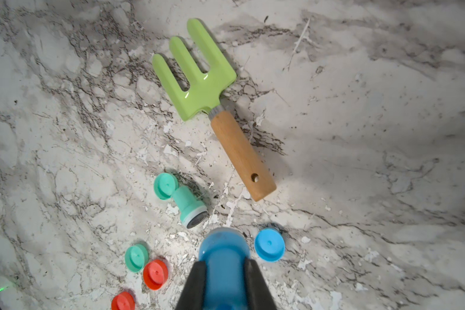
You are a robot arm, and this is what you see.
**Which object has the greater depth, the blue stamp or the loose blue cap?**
The loose blue cap

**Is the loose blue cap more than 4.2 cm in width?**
Nope

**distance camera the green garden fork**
20.5 cm

